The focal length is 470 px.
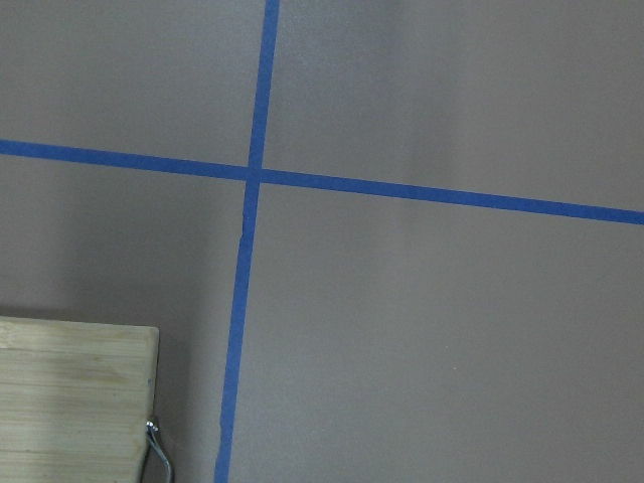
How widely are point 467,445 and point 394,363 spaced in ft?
0.275

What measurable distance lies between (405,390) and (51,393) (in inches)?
9.65

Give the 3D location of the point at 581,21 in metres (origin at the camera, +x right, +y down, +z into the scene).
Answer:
(0.204, -0.173, 0.367)

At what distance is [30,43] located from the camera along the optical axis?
0.329 metres

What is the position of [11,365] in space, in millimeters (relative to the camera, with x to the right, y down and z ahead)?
(-207, 84, 308)

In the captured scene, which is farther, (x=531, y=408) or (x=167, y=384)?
(x=531, y=408)

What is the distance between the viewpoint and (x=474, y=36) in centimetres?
35.9

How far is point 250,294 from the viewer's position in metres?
0.340

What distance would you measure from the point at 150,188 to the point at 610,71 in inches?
14.46

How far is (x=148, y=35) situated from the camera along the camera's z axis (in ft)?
1.104

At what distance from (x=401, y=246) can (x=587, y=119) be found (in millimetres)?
180

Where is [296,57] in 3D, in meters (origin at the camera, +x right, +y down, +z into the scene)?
(-0.020, -0.136, 0.346)

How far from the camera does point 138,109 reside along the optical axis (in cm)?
33.5

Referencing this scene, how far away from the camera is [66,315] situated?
327mm

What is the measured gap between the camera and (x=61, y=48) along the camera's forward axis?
33.1 cm

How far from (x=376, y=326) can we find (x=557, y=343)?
0.143 m

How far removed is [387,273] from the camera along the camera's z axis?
34.9 centimetres

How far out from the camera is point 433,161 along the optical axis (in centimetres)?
35.4

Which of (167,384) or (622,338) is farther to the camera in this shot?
(622,338)

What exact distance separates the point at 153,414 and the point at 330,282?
15.6 centimetres

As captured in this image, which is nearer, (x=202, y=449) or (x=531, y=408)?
(x=202, y=449)
